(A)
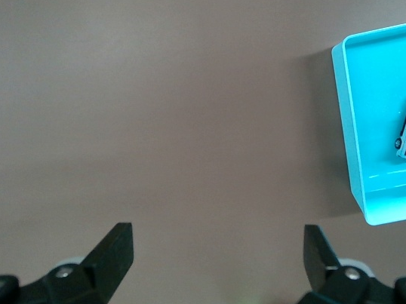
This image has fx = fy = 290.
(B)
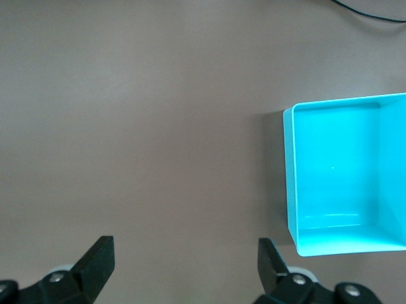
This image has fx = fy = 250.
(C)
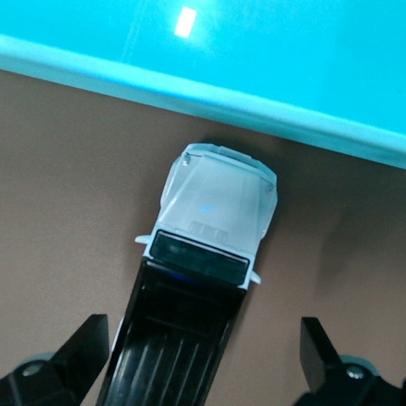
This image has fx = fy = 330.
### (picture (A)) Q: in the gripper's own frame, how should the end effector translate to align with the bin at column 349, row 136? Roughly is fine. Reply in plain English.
The gripper is lined up with the bin at column 349, row 136 once it moves 202 millimeters to the right and 1 millimeter up.

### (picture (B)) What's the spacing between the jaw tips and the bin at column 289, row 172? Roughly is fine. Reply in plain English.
From the fingertips, the distance to the bin at column 289, row 172 comes to 423 millimeters.

